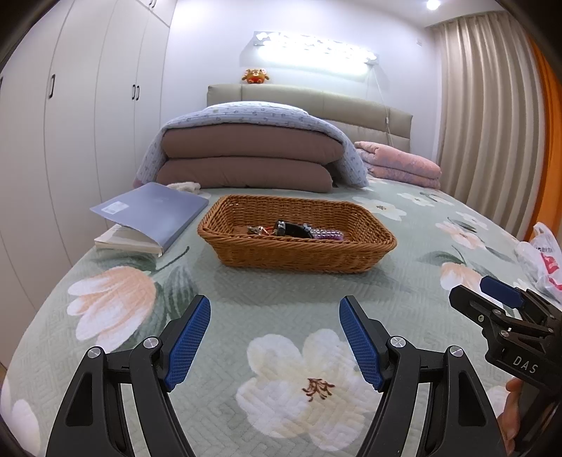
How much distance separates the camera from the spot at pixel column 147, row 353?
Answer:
6.1 cm
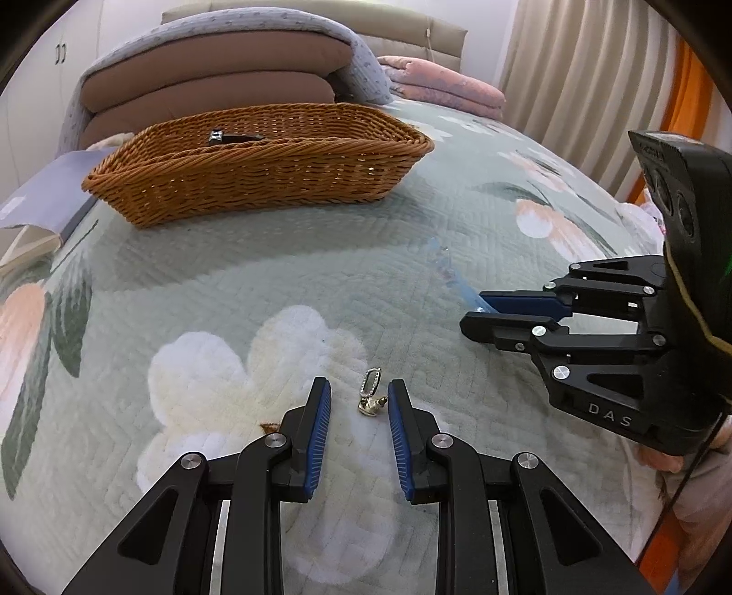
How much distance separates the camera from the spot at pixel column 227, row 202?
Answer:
18.8 cm
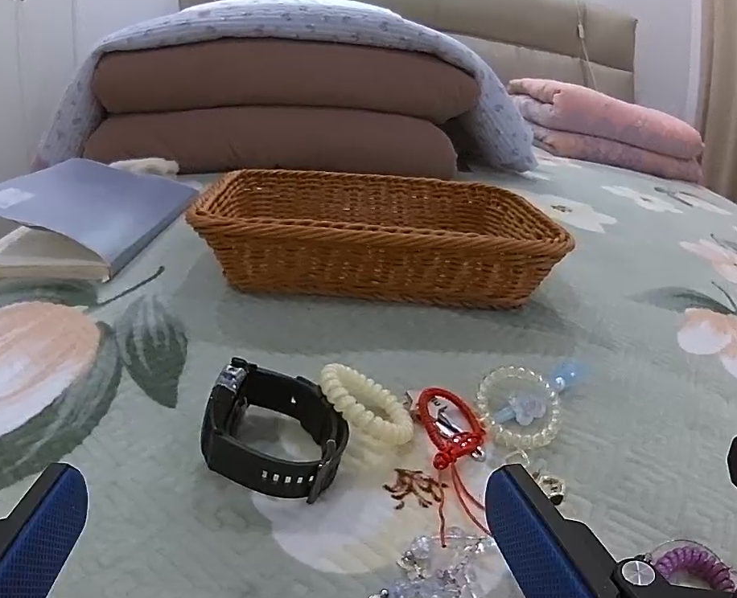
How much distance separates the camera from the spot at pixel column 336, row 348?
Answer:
30.9 cm
